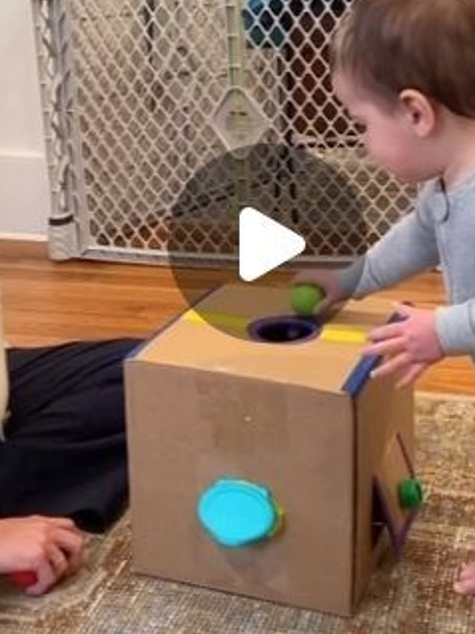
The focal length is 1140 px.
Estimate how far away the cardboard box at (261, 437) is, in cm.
96.3
